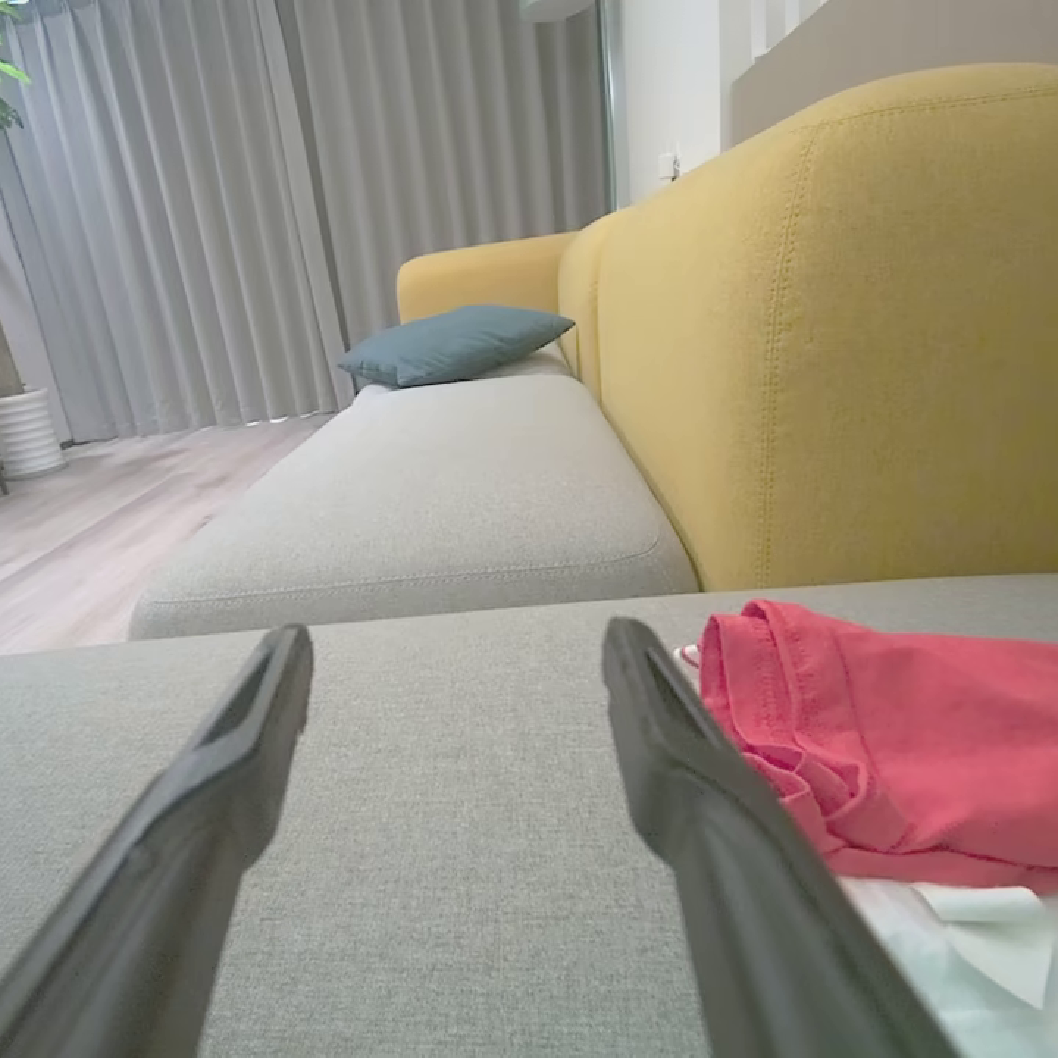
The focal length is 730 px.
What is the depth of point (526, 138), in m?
3.297
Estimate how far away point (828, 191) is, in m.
0.477
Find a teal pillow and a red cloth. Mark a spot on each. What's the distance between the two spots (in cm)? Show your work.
Teal pillow: at (450, 347), depth ≈ 170.4 cm
Red cloth: at (979, 761), depth ≈ 23.0 cm
Difference in the image plane ≈ 64.4 cm
Depth difference = 170.4 − 23.0 = 147.4 cm
Distance = √(difference in the image plane² + depth difference²) = √(64.4² + 147.4²) = 160.9 cm
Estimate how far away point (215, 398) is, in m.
3.888
